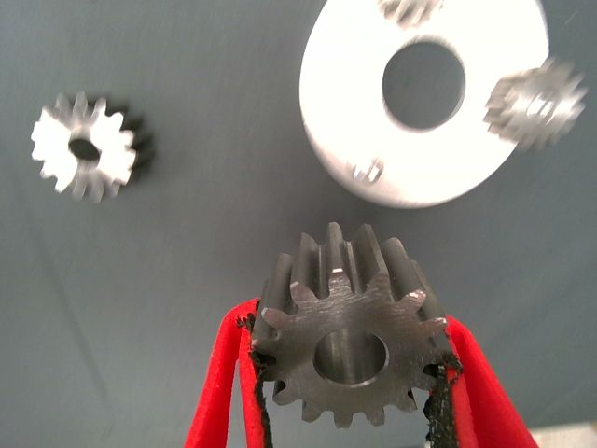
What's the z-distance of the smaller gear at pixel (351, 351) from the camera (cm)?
8.4 cm.
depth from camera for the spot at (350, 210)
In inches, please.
9.2 in.
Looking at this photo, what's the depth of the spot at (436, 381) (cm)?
7.8 cm.
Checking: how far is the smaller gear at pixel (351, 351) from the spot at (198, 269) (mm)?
179 mm.
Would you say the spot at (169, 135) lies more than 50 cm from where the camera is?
No.
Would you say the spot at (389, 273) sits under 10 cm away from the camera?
Yes.
